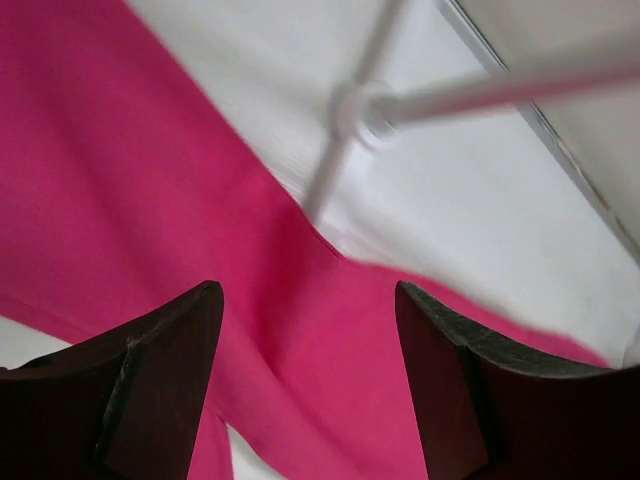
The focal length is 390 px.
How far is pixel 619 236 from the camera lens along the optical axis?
25.06 inches

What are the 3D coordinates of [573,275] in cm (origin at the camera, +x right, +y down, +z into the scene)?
(37.0, 4.4, 57.2)

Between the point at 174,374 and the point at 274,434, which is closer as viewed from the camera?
the point at 174,374

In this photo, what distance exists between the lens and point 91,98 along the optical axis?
24.6cm

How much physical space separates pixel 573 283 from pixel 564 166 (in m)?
0.174

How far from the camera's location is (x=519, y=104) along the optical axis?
213 millimetres

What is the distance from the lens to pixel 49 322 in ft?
0.809

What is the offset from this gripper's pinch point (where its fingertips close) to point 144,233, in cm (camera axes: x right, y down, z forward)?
(-11.7, -2.5, 12.0)

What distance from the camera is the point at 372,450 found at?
0.398 m

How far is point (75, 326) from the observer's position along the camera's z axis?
25.4cm

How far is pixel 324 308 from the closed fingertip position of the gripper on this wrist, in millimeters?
194

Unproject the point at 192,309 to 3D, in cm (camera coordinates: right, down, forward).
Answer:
(-3.8, 1.9, 11.3)

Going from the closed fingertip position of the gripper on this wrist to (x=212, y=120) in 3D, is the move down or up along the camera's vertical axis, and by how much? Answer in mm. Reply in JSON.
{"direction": "up", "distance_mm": 107}

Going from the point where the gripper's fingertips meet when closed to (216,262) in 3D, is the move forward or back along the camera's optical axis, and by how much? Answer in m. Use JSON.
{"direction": "forward", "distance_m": 0.146}

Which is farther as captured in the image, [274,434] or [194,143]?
[274,434]

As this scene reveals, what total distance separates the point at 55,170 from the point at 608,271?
2.443 ft

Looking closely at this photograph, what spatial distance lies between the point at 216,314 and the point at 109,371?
7.0cm

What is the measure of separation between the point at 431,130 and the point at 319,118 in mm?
133

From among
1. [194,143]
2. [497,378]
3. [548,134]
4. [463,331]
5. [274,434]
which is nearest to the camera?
[497,378]

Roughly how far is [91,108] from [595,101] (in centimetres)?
51.4

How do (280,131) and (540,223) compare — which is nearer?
(280,131)

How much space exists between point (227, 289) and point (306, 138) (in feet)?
0.455

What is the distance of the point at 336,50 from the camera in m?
0.332

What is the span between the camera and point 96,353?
79 millimetres

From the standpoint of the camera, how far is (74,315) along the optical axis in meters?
0.253

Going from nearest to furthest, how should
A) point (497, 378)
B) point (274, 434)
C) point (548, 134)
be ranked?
1. point (497, 378)
2. point (274, 434)
3. point (548, 134)

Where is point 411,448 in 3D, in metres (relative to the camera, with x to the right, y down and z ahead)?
(0.097, 0.223, 0.427)
